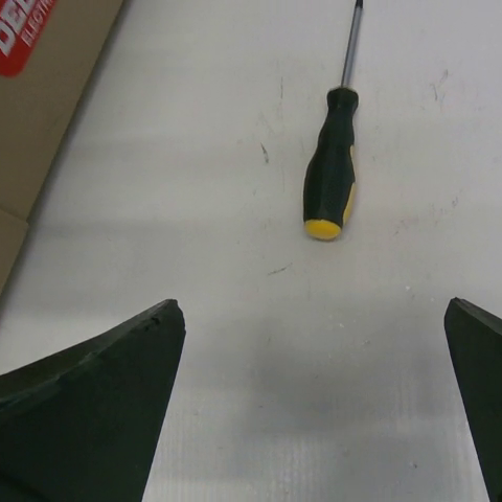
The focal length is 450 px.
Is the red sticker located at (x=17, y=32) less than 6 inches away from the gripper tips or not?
no
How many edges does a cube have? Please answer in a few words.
Twelve edges
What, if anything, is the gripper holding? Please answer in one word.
Nothing
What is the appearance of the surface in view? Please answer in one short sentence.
The surface is pale, flat and marked with scuffs.
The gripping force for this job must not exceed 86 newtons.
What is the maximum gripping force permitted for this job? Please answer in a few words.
86 newtons
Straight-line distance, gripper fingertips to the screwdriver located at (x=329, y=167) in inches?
3.6 inches
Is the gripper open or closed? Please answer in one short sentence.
The gripper is open.
